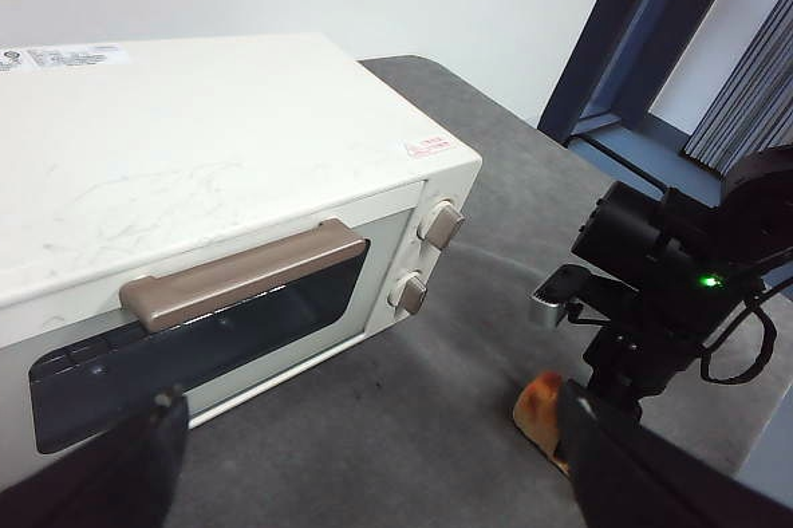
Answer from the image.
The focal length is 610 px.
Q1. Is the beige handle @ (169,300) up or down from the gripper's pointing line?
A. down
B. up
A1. A

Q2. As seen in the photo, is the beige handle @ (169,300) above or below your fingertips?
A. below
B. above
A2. B

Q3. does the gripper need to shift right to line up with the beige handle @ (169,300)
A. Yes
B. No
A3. B

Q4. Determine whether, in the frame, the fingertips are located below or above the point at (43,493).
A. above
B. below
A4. A

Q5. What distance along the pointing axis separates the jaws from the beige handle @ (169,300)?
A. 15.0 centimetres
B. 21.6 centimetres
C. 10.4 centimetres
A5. A

